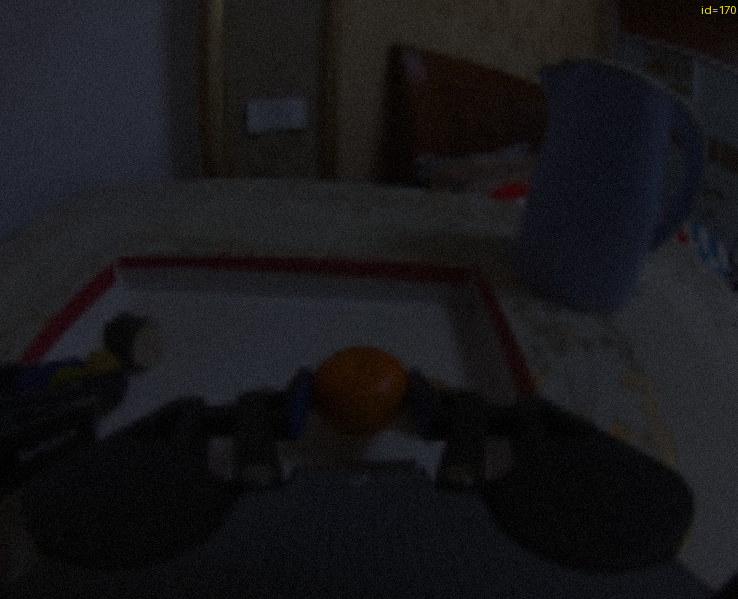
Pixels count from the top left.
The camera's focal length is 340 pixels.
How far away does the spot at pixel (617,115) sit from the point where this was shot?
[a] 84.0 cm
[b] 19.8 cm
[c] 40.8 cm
b
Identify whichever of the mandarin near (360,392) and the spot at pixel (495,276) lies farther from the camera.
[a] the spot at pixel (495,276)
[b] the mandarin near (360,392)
a
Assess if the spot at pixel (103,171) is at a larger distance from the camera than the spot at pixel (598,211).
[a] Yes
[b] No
a
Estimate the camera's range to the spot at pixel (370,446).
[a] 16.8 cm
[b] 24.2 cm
a
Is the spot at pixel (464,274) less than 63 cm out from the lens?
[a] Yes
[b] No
a
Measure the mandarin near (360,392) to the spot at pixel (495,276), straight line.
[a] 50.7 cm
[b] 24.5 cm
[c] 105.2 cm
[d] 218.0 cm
b
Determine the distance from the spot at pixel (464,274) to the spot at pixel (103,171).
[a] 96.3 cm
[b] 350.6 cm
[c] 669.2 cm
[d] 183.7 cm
a
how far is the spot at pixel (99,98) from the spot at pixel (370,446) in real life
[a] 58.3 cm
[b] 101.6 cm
b
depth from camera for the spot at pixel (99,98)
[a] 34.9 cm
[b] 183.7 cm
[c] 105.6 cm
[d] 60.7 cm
d
